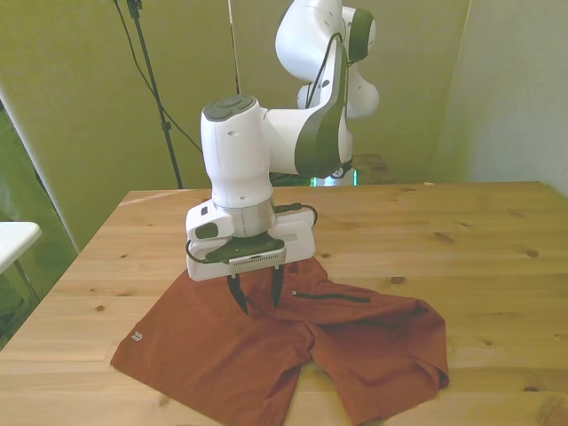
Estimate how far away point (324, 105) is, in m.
0.493
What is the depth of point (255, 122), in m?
0.421
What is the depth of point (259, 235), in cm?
49.8
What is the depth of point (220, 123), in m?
0.410
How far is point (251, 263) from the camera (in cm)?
53.0
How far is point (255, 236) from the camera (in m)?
0.496
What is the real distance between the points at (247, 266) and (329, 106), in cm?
26.6
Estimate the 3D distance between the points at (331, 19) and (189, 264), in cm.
48.8
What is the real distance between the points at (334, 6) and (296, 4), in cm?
7.0
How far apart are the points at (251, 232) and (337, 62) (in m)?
0.298
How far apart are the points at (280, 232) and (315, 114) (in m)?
0.177
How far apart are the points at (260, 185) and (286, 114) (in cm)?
11.1
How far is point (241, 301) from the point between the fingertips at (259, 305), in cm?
4.1
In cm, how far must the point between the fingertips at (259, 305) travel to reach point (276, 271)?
8.4
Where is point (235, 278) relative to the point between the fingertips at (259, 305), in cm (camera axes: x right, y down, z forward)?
-3.4, -5.8, -5.2
